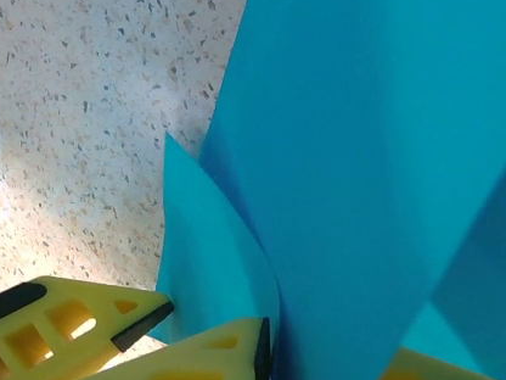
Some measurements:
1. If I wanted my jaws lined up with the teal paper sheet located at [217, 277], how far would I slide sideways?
1.7cm left.
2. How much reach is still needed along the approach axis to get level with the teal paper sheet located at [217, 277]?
~3.3cm.
